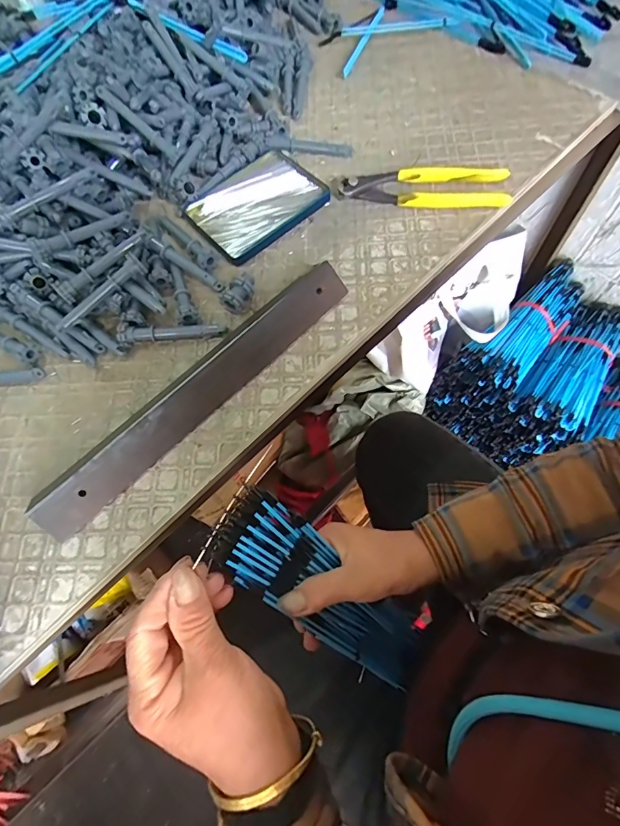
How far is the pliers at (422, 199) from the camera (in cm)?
43.2
